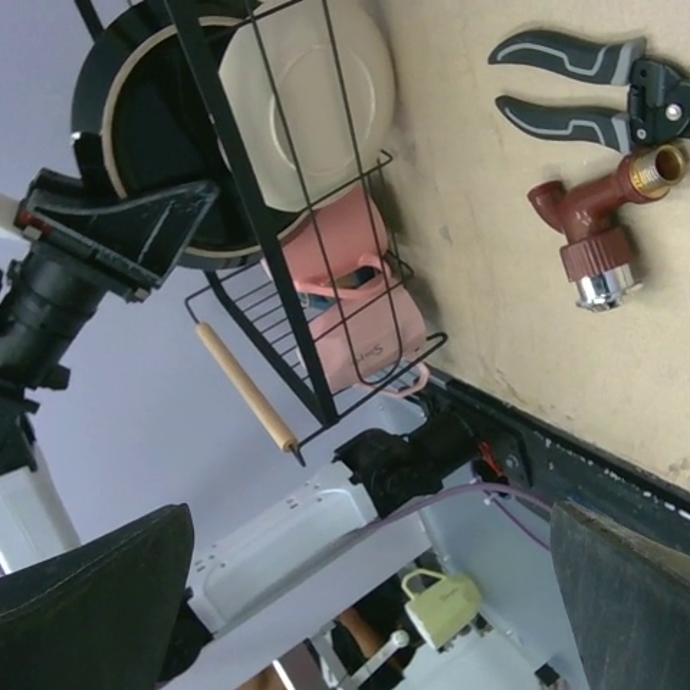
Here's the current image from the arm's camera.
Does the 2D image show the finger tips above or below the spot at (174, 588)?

Above

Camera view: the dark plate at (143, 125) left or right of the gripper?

Left

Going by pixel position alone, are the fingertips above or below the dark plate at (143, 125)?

Below

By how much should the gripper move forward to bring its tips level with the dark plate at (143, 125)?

About 339 mm

